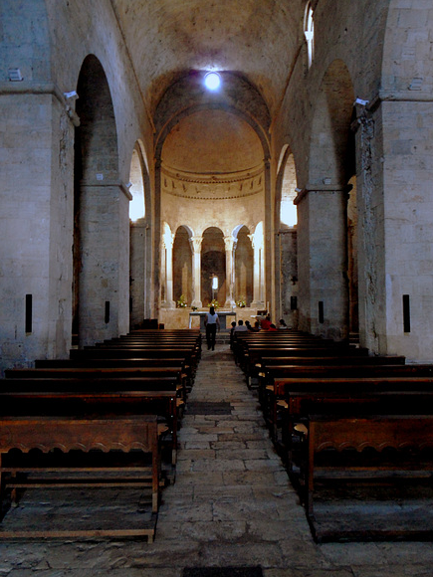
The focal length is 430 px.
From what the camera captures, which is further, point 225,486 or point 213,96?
point 213,96

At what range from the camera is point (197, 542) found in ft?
9.52

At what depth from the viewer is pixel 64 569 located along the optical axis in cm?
262

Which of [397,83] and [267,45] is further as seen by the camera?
[267,45]

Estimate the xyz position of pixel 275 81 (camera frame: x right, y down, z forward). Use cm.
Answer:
(216, -762, 1549)

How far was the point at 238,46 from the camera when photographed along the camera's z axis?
51.6ft

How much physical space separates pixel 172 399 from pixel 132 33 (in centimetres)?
1183

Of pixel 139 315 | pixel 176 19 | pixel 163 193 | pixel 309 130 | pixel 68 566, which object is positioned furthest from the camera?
pixel 163 193

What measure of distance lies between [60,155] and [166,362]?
3758 millimetres

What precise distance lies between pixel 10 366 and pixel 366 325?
5.70m

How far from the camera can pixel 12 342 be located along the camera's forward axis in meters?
6.32

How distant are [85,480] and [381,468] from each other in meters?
2.22

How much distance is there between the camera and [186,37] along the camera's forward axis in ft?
49.4

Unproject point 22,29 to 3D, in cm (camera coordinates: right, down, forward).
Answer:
(-289, -386, 632)

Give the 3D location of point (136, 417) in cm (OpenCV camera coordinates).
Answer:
(-57, 92, 306)

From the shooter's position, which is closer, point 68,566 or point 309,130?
point 68,566

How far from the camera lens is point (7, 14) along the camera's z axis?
623 centimetres

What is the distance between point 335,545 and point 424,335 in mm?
4480

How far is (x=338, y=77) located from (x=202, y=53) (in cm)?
859

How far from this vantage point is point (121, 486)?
11.3 ft

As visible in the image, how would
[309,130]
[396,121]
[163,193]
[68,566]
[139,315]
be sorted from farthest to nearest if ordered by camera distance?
1. [163,193]
2. [139,315]
3. [309,130]
4. [396,121]
5. [68,566]

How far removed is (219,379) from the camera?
9.24m

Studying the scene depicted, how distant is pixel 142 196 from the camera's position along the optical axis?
16.4 m
